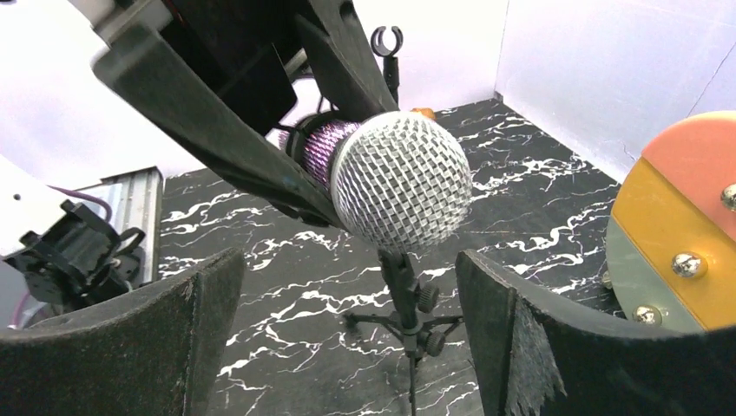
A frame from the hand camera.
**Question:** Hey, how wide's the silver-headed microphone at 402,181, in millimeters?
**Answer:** Maybe 48 millimeters.

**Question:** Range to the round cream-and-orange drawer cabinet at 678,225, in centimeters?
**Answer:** Depth: 32.2 centimeters.

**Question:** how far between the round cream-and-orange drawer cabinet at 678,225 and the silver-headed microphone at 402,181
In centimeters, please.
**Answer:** My estimate is 32.7 centimeters.

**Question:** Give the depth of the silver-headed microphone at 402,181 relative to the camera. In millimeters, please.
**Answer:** It's 120 millimeters away.

